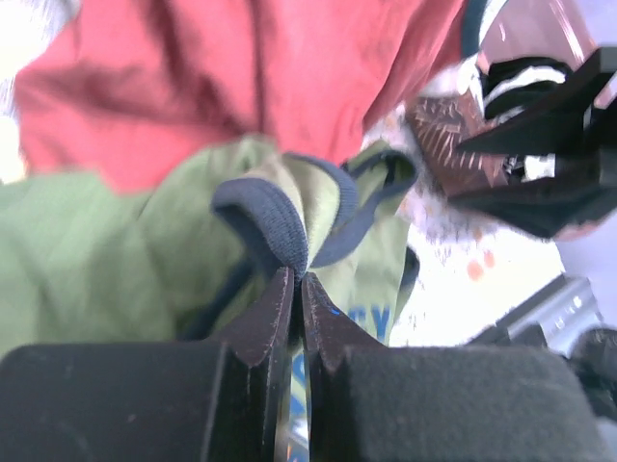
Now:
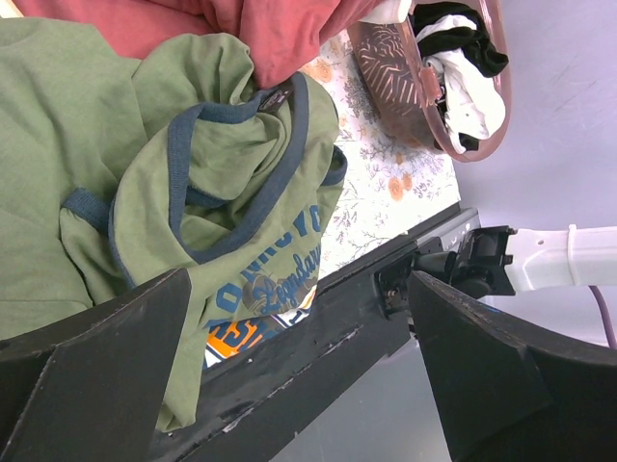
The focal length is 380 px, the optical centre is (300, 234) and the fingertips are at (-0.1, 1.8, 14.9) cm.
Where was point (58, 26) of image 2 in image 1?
[52, 181]
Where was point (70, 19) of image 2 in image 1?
[76, 164]
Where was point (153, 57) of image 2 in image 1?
[166, 184]
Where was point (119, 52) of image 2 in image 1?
[126, 190]
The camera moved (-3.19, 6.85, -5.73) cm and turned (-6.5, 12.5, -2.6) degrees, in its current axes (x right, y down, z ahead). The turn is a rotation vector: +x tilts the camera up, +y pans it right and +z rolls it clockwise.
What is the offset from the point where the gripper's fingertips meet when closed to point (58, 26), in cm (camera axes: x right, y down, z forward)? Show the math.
In image 1: (52, 181)
Lens distortion: small
Corrected for the turn = (52, 181) rotated by (6.5, -12.5, 2.6) degrees = (-94, 104)
Parallax in x = -94 − 58 = -152 px
Pixels from centre = -94 − 300 = -394 px
Depth = (focal length × move right − pixels from centre × move ahead) / parallax = (380 × (-3.19) − (-394) × (-5.73)) / (-152) = (-1212.2 − 2257.62) / (-152) = -3469.82 / (-152) = 22.8 cm
Right of the camera ≈ -14.8 cm
Down from the camera ≈ -12.7 cm
Offset = (right, down, depth) − fingertips = (-14.8, -12.7, 22.8) − (-0.1, 1.8, 14.9) = (-14.7, -14.5, 7.9) cm
Is that point where the fingertips would close? no
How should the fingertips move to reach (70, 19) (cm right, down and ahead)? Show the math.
In image 1: (76, 164)
Lens distortion: small
Corrected for the turn = (76, 164) rotated by (6.5, -12.5, 2.6) degrees = (-60, 86)
Parallax in x = -60 − 70 = -130 px
Pixels from centre = -60 − 300 = -360 px
Depth = (focal length × move right − pixels from centre × move ahead) / parallax = (380 × (-3.19) − (-360) × (-5.73)) / (-130) = (-1212.2 − 2062.8) / (-130) = -3275 / (-130) = 25.2 cm
Right of the camera ≈ -15.5 cm
Down from the camera ≈ -14.5 cm
Offset = (right, down, depth) − fingertips = (-15.5, -14.5, 25.2) − (-0.1, 1.8, 14.9) = (-15.4, -16.3, 10.3) cm
Is that point where the fingertips would close? no
